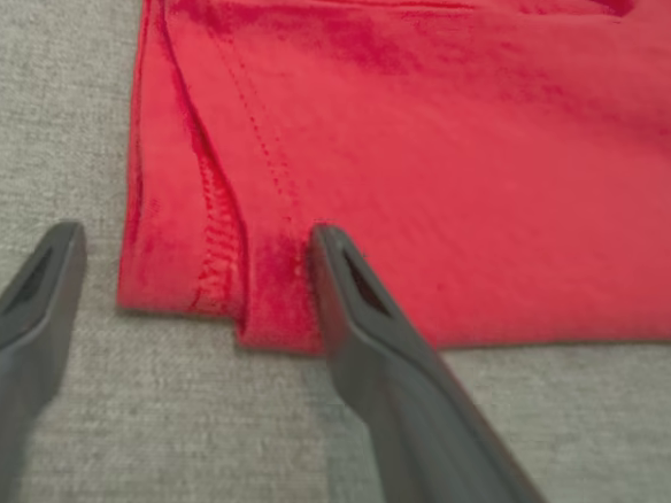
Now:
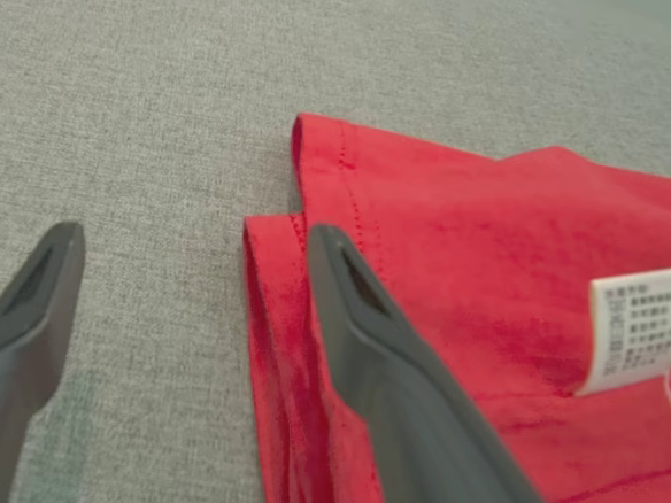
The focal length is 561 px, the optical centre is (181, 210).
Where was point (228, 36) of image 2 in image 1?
[52, 16]
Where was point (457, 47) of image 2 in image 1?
hidden
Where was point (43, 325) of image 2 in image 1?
on the gripper
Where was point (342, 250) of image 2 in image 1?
on the gripper
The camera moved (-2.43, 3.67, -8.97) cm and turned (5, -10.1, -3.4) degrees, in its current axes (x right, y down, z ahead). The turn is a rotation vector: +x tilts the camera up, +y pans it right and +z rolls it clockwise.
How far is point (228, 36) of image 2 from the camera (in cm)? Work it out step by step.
Same point in image 1: (52, 16)
Lens distortion: small
With the camera's turn undone = (52, 16) rotated by (-5, 10.1, 3.4) degrees = (165, 69)
Parallax in x = 165 - 228 = -63 px
Pixels from centre = 165 - 181 = -16 px
Depth = (focal length * move right - pixels from centre * move ahead) / parallax = (561 * (-2.43) - (-16) * (-8.97)) / (-63) = (-1363.23 - 143.52) / (-63) = -1506.75 / (-63) = 23.9 cm
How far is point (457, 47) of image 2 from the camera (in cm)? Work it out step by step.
Same point in image 1: hidden, so can't triangulate
Depth by eye ≈ 25.7 cm
